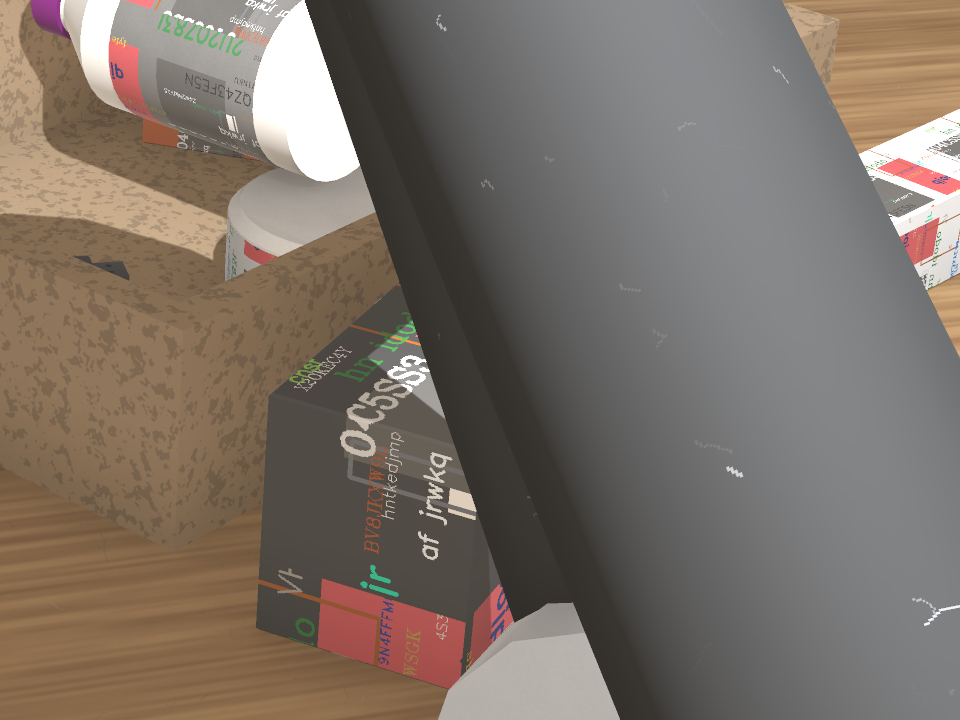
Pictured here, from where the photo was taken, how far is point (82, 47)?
1.033 meters

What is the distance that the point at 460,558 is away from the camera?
2.580 ft

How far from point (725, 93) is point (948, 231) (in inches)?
24.55

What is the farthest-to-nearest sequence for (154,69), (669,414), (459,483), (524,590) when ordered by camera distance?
(154,69) > (459,483) > (524,590) > (669,414)

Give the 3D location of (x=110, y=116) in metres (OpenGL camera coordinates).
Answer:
(-0.148, 0.098, -1.145)

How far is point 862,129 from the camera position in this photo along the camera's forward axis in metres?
1.208

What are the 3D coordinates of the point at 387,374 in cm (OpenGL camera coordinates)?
(-2.6, -0.4, -80.6)

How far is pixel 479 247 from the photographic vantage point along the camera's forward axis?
1.523 feet

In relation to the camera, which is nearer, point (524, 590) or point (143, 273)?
point (524, 590)

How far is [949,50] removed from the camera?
4.270 ft

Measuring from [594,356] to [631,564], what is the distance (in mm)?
33

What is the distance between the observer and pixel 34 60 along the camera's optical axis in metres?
1.110

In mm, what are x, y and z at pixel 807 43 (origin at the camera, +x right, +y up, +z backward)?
(125, 121, -1091)

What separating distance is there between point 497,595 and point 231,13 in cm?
27.9

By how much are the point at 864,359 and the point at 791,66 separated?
0.199ft

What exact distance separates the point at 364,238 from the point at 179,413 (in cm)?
9.2

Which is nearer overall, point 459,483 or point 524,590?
point 524,590

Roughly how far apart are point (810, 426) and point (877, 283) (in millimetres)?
32

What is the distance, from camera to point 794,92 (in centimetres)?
46.4

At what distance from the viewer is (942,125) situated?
111.7 centimetres

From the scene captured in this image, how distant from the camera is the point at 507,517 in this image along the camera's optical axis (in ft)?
1.949

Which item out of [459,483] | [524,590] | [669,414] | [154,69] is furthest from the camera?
[154,69]
